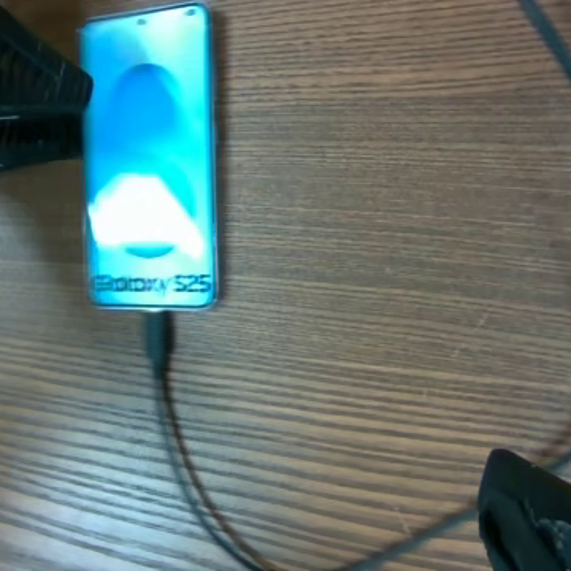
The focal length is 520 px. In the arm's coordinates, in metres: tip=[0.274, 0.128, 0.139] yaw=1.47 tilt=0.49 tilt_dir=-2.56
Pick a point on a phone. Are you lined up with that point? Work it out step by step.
Phone: at (148, 48)
Going straight down, the gripper lands at: (338, 344)
Gap right in the image ~ -0.093 m
Gap up in the image ~ 0.142 m
Image right, in the arm's axes = (cos(yaw), sin(yaw)) = (cos(1.47), sin(1.47)) = (0.101, 0.995)
Image up, in the arm's axes = (-sin(yaw), cos(yaw)) = (-0.995, 0.101)
Move = gap right * image right + gap up * image up = -0.093 * (0.101, 0.995) + 0.142 * (-0.995, 0.101) = (-0.151, -0.078) m
Goal = tip + move = (0.274, 0.128) + (-0.151, -0.078) = (0.123, 0.050) m
Length of the move = sqrt((-0.151)**2 + (-0.078)**2) = 0.170 m
Lined up (within 0.02 m)? 0.170 >= 0.02, so no
